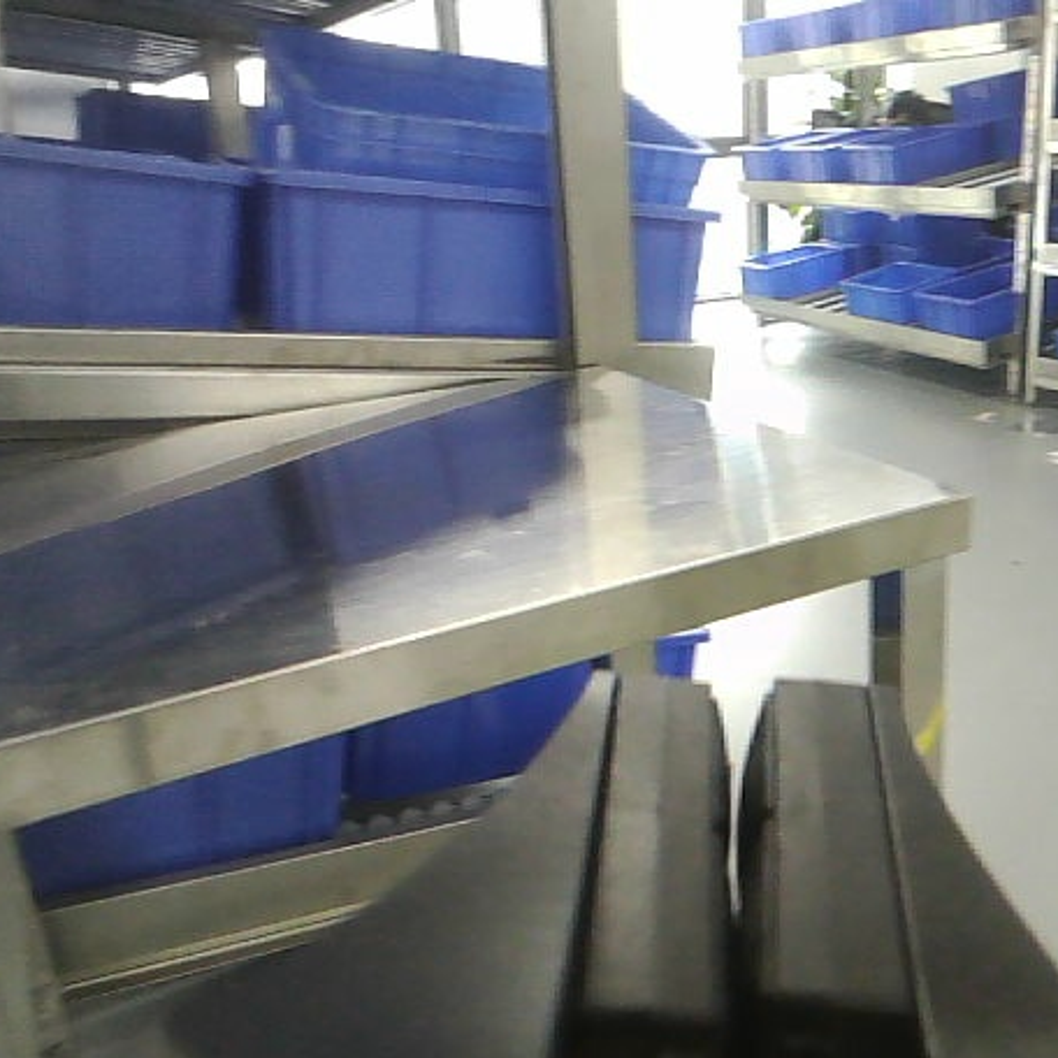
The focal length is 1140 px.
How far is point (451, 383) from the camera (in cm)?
104.7
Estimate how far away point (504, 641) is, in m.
0.51
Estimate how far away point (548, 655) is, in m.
0.53
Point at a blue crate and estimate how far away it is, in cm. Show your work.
Location: (84, 219)
Opposite edges: (113, 325), (119, 152)
Size in pixels = sqrt((119 - 113)^2 + (325 - 152)^2) = 173 px
Real size: about 14.2 cm
Distance = focal length * real size / size in pixels = 1140 * 14.2 / 173 = 93.6 cm
